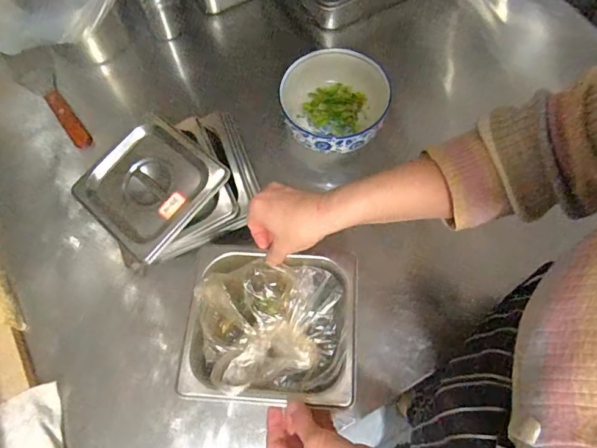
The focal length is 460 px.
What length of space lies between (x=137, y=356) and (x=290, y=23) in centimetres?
58.2

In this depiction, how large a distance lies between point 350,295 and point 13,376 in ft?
1.31

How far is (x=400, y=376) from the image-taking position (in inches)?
21.26

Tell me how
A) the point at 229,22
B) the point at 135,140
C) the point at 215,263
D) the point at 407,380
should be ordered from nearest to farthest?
the point at 215,263 < the point at 407,380 < the point at 135,140 < the point at 229,22

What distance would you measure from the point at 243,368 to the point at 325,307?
10.3cm

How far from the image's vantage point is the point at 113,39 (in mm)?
747

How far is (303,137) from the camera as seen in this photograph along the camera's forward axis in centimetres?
60.9

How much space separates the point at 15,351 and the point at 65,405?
0.09 m

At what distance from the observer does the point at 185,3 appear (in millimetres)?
753

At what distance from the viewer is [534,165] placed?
1.157 feet

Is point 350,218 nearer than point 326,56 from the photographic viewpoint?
Yes

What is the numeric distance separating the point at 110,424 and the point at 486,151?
1.572ft

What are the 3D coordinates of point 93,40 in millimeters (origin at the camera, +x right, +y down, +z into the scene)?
(-326, -292, 734)

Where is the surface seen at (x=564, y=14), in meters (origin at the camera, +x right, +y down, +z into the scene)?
(0.440, -0.345, 0.761)

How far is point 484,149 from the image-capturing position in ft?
1.19

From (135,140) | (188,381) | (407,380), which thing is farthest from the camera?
(135,140)

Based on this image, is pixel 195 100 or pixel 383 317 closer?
pixel 383 317

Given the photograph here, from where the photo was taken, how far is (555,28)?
776mm

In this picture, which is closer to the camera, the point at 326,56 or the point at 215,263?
the point at 215,263

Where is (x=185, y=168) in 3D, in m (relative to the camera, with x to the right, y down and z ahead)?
(-0.150, -0.073, 0.611)

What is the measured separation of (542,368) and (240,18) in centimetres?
72.0

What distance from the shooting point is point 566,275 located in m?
0.27

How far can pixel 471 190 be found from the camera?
1.223 feet
